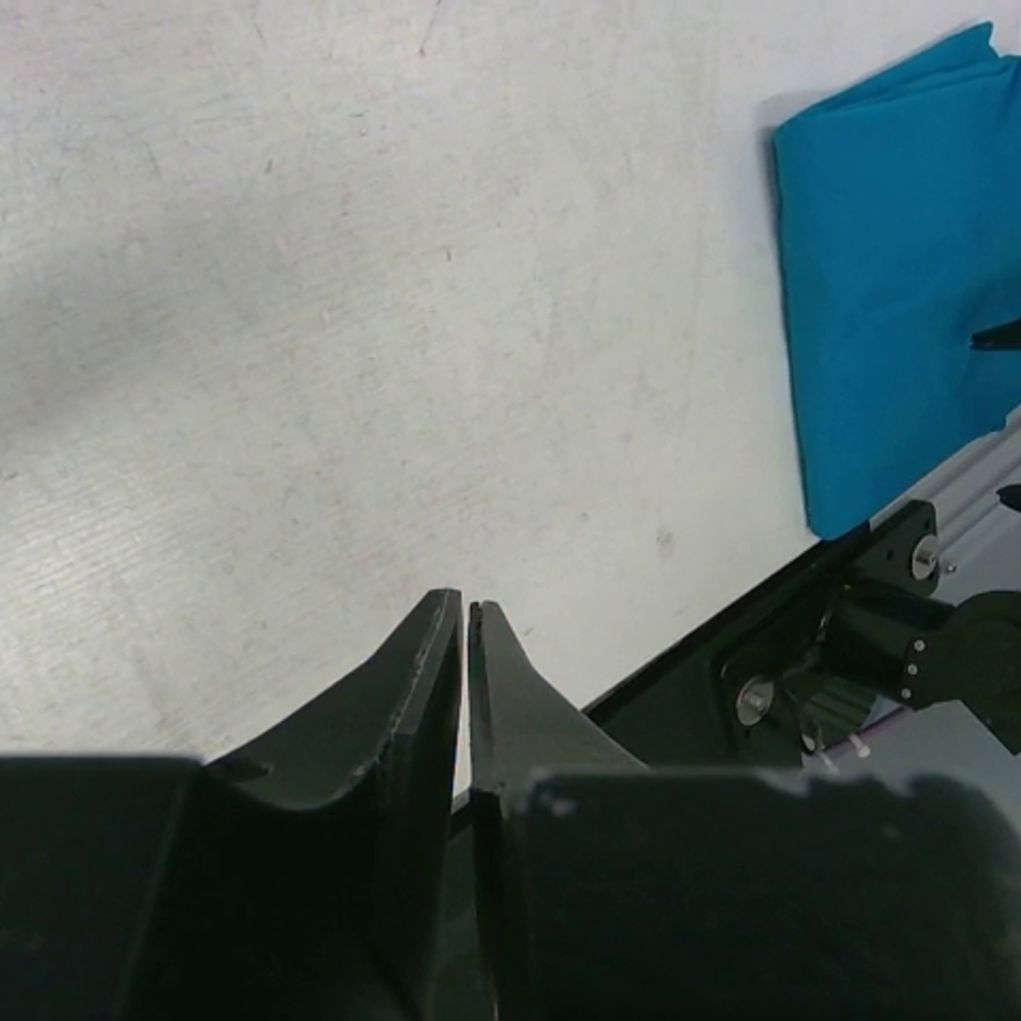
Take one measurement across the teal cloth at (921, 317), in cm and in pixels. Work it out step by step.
Physical size ≈ 21.6 cm
Opposite edges: (903, 62), (932, 469)
Size in pixels = √((932 - 903)² + (469 - 62)²) = 408 px
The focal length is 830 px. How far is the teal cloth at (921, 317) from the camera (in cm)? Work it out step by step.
Depth = focal length · physical size / size in pixels = 830 · 21.6 / 408 = 43.9 cm
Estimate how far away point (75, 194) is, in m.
0.241
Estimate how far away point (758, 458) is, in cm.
43.0
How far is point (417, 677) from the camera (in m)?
0.100
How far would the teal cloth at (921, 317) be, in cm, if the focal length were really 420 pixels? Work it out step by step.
Depth = focal length · physical size / size in pixels = 420 · 21.6 / 408 = 22.2 cm
